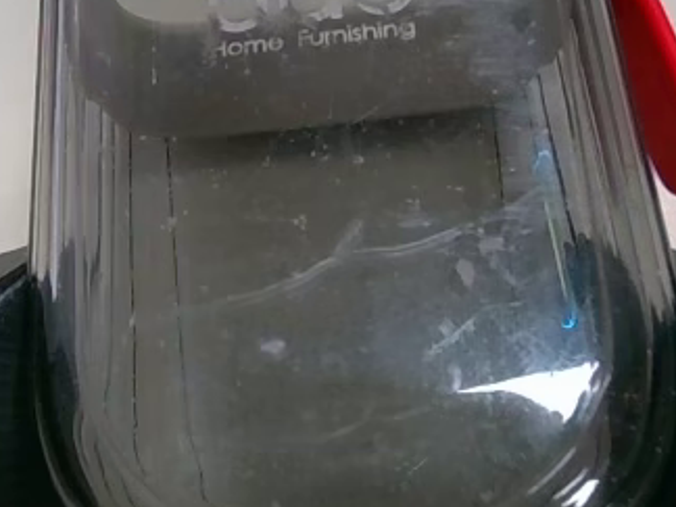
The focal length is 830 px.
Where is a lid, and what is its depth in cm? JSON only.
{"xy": [351, 251], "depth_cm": 8.3}
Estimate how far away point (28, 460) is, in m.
0.083
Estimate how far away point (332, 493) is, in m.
0.075
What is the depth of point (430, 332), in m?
0.079
